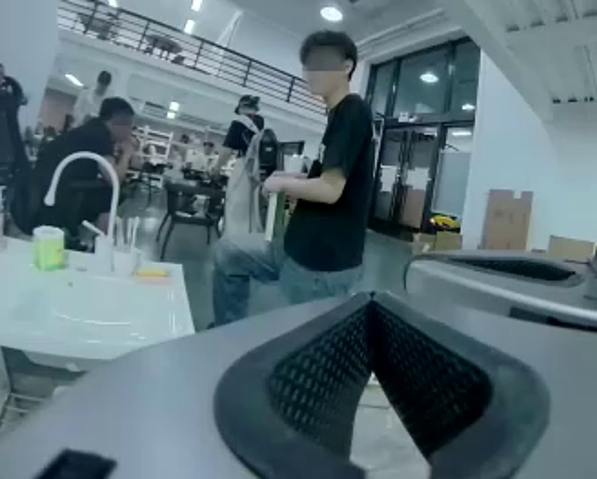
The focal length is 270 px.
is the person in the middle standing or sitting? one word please standing
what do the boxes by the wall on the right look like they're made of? brown cardboard
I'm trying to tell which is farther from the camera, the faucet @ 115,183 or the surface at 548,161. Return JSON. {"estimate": "surface at 548,161"}
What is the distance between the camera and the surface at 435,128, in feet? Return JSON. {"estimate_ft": 15.2}
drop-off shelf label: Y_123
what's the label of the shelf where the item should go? the item should go to the shelf labeled Y_123.
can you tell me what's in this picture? a wide view of a busy indoor space with a white sink on the left, a person in a black t-shirt and jeans standing in the middle, other people and chairs behind, and a dark ridged gripper in the foreground.
